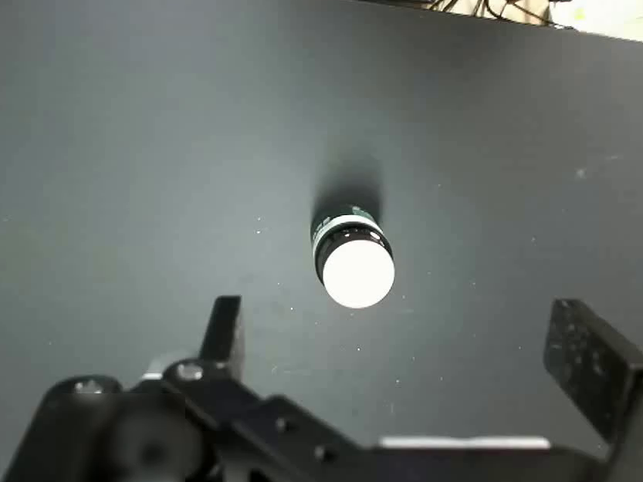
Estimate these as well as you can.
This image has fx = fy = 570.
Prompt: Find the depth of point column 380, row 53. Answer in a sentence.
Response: Point column 380, row 53 sits about 49.9 cm away.

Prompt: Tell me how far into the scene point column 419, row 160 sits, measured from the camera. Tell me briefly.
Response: Around 52.9 cm.

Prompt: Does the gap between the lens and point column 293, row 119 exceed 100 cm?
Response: No.

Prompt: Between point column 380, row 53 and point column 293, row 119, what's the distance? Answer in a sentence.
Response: I get 9.4 cm.

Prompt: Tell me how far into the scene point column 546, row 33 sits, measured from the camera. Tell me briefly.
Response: Roughly 50.6 cm from the viewpoint.

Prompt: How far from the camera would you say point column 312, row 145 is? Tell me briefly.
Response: Close to 51.7 cm.

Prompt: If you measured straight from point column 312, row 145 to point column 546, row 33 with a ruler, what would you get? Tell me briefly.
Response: About 22.3 cm, straight-line.

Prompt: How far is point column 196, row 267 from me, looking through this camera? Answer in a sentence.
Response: It's roughly 54.2 cm from the lens.

